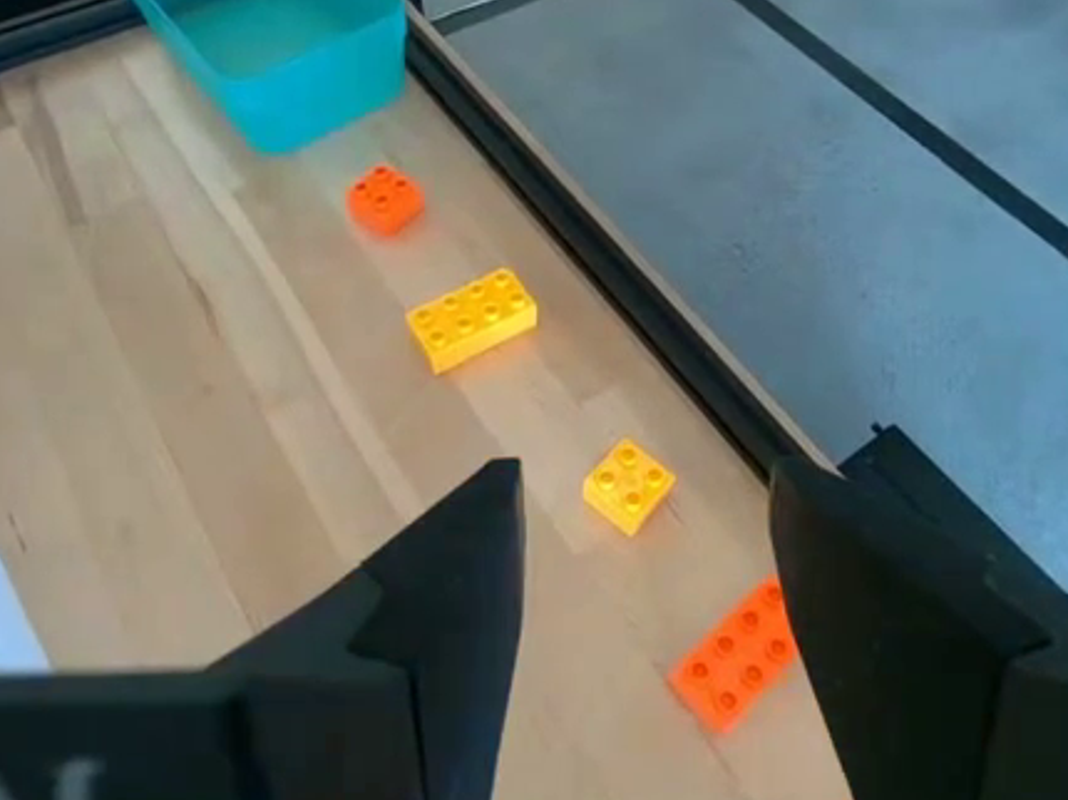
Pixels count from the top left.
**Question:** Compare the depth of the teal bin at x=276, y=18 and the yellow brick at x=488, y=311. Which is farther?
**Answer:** the teal bin

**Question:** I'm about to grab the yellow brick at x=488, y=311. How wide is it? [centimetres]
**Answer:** 3.7 cm

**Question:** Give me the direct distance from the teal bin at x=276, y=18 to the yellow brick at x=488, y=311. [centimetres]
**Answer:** 31.9 cm

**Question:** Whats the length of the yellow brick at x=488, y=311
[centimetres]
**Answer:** 6.4 cm

